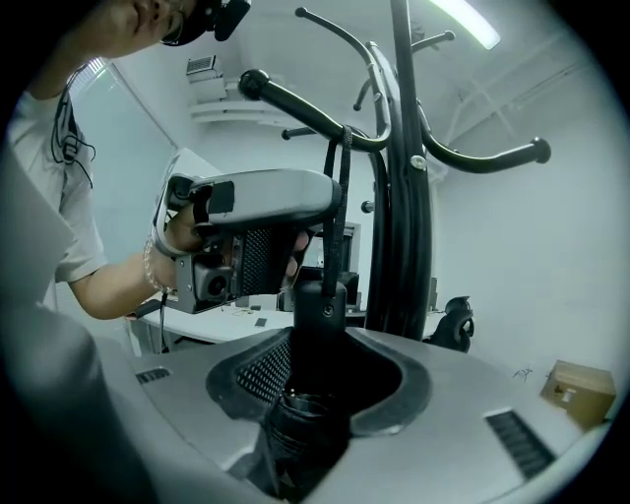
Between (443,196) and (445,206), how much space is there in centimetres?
19.0

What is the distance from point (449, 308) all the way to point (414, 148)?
5.221 ft

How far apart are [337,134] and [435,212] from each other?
288.7 centimetres

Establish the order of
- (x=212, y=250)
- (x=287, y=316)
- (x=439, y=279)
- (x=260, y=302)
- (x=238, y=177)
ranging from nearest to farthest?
(x=238, y=177), (x=212, y=250), (x=287, y=316), (x=260, y=302), (x=439, y=279)

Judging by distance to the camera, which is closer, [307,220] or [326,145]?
[307,220]

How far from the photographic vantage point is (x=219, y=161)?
154.2cm

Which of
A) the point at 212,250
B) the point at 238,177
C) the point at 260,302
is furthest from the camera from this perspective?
the point at 260,302

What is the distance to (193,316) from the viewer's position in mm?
954

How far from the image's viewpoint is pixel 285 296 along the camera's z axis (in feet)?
4.90

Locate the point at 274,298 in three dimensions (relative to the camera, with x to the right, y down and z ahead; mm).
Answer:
(-550, 595, 1749)

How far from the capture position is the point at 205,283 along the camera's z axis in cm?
9.9

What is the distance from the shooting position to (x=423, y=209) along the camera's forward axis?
0.286ft

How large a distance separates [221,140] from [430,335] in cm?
336.2

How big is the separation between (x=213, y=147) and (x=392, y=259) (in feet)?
8.25

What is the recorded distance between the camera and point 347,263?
6.616ft

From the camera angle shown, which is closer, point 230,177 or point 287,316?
point 230,177

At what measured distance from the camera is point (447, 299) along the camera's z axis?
180.7 cm

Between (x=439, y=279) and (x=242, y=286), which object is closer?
(x=242, y=286)

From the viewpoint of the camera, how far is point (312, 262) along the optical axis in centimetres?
197.5

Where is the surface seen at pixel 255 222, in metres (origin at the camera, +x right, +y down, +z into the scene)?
(-0.039, -0.017, 0.086)

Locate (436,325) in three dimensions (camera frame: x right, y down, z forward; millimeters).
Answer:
(1298, 820, 1272)

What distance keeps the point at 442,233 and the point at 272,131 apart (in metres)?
3.06

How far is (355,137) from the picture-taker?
0.10m
